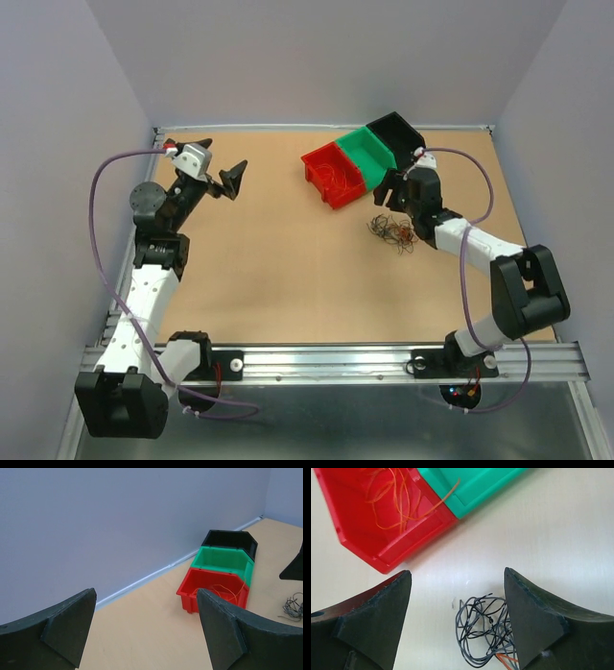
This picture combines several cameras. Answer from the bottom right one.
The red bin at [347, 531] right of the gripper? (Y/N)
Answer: N
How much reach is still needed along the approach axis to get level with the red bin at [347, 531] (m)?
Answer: About 0.092 m.
